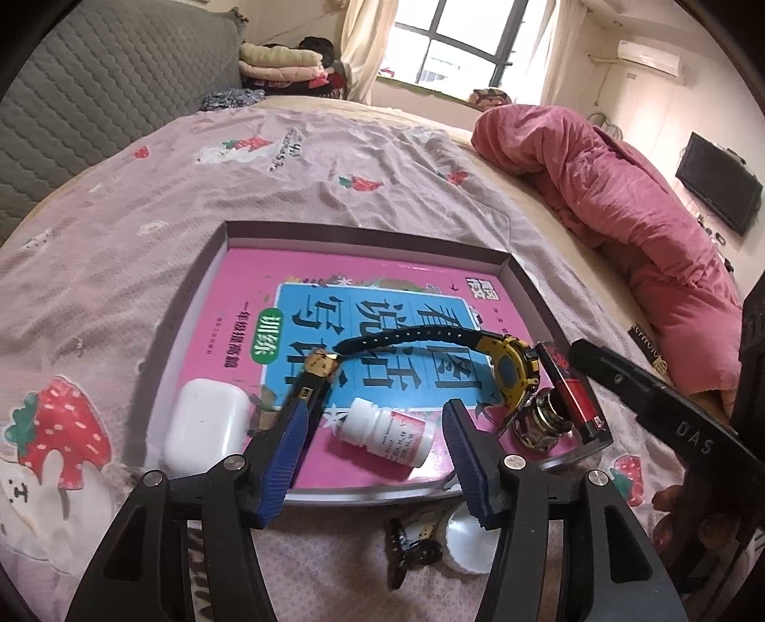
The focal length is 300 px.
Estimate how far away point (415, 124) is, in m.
1.04
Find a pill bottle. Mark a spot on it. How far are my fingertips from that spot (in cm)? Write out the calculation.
Where the fingertips would meet: pixel (377, 405), depth ~ 13.1 cm
Pill bottle: pixel (399, 437), depth ~ 13.9 cm
Ahead = object depth - fingertip depth = 13.9 - 13.1 = 0.8 cm
Right of the fingertips ~ 1.1 cm
Down from the fingertips ~ 1.9 cm
Straight-line distance = sqrt(ahead**2 + right**2 + down**2) = sqrt(0.8**2 + 1.1**2 + 1.9**2) = 2.3 cm
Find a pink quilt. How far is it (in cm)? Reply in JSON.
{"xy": [604, 191], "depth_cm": 47.5}
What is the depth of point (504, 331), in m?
0.25
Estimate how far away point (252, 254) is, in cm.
25.0
